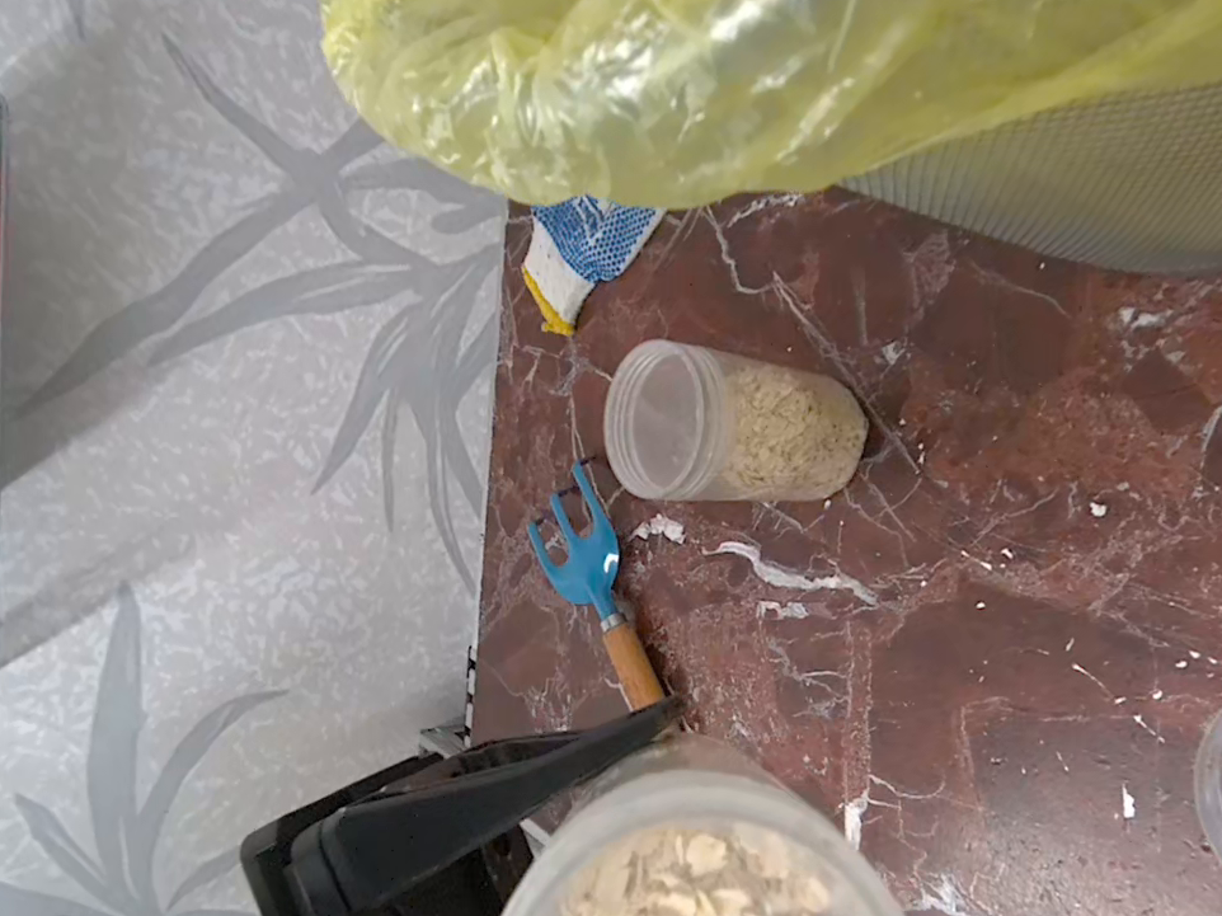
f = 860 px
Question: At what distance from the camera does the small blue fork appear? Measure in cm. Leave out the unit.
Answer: 57.9

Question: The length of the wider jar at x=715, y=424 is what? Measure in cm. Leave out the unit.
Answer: 12.8

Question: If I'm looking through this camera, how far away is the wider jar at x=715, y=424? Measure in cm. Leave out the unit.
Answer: 35.8

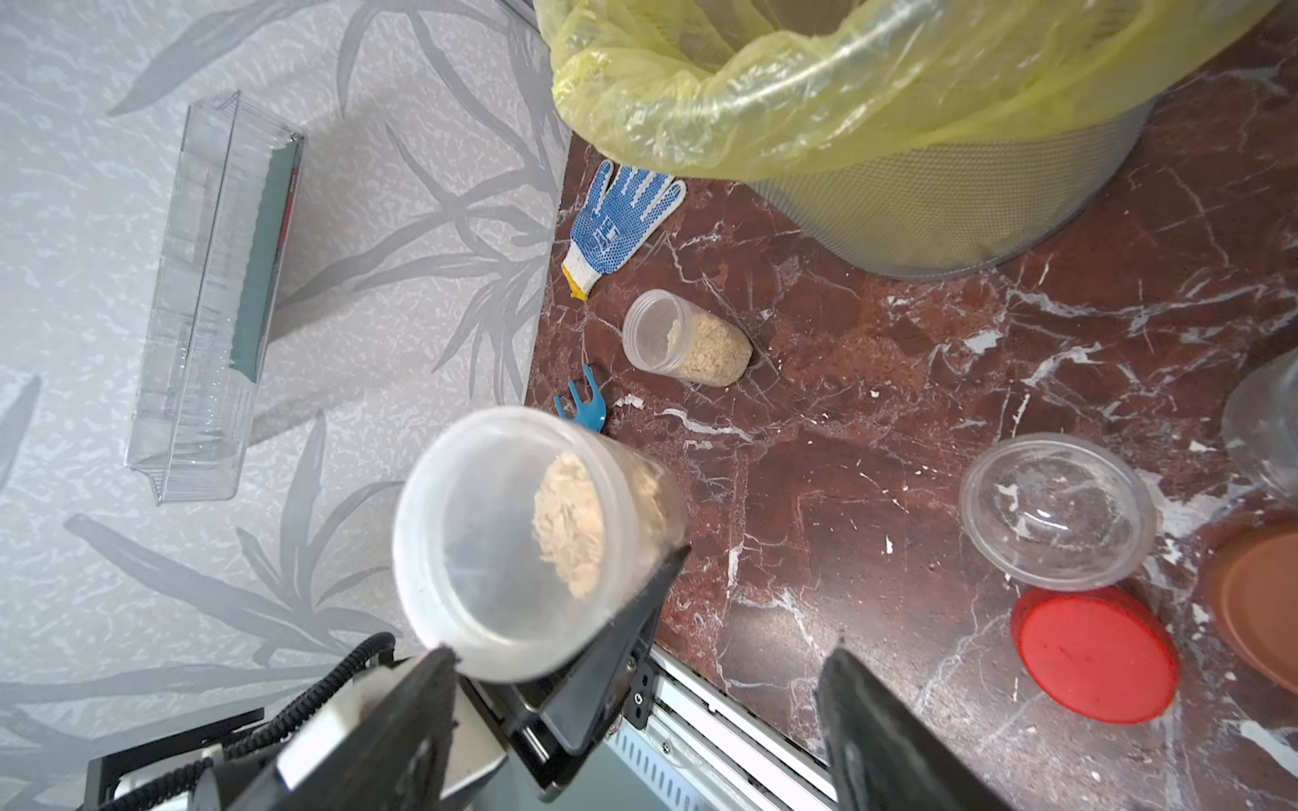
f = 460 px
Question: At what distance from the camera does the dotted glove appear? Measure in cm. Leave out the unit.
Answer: 58.2

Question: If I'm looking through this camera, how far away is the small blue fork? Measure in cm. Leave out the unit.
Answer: 57.1

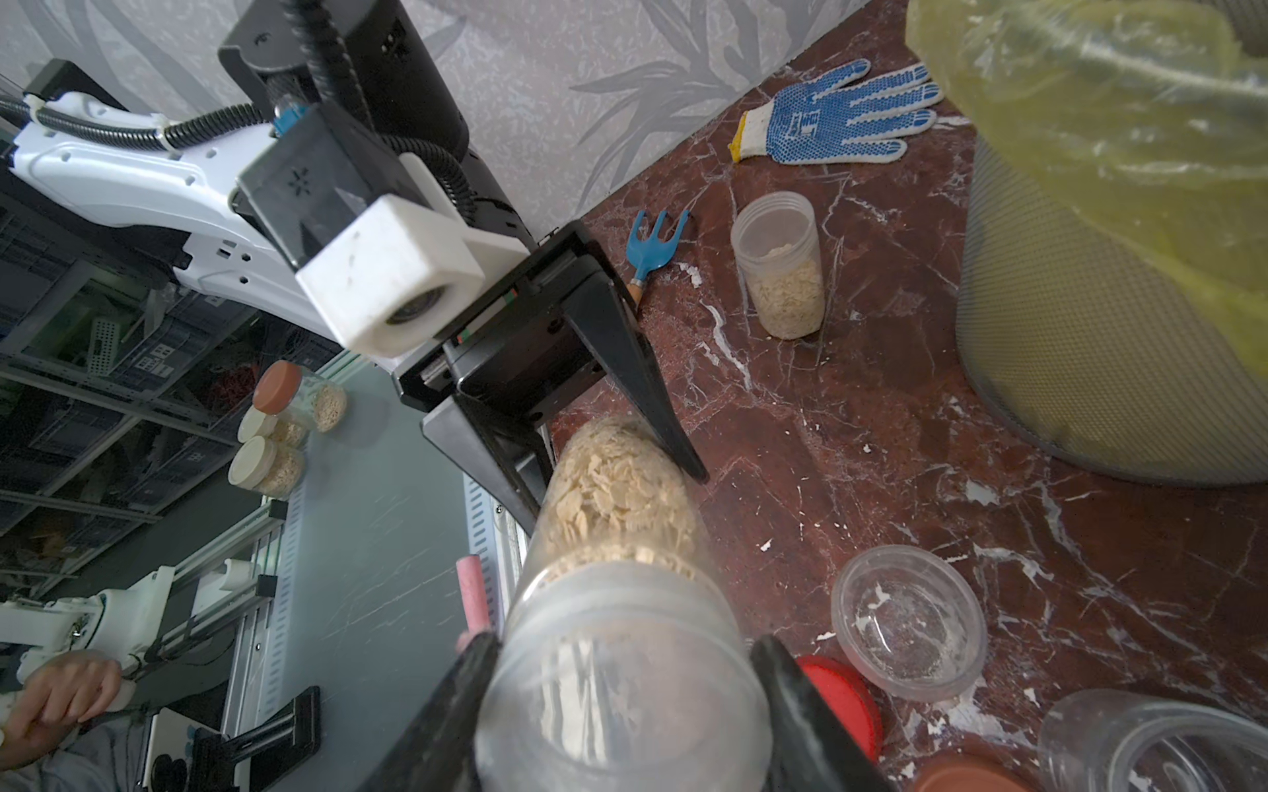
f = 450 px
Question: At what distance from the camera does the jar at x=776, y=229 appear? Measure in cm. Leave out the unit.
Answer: 36.9

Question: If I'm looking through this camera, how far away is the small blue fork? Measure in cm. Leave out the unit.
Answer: 55.6

